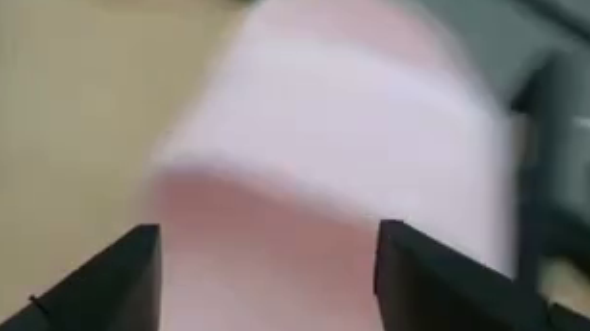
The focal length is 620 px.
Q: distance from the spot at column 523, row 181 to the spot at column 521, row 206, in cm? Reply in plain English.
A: The distance of the spot at column 523, row 181 from the spot at column 521, row 206 is about 1.0 cm.
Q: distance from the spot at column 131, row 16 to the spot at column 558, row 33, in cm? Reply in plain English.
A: The distance of the spot at column 131, row 16 from the spot at column 558, row 33 is about 145.5 cm.
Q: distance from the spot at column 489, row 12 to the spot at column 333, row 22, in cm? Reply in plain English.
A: The distance of the spot at column 489, row 12 from the spot at column 333, row 22 is about 160.8 cm.
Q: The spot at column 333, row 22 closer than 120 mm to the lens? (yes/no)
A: No
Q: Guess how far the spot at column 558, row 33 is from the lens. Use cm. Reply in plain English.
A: Along the camera's viewing axis, the spot at column 558, row 33 is 166.6 cm out.
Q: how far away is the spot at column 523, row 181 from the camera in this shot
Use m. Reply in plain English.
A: Looking through the camera, the spot at column 523, row 181 is about 0.193 m away.
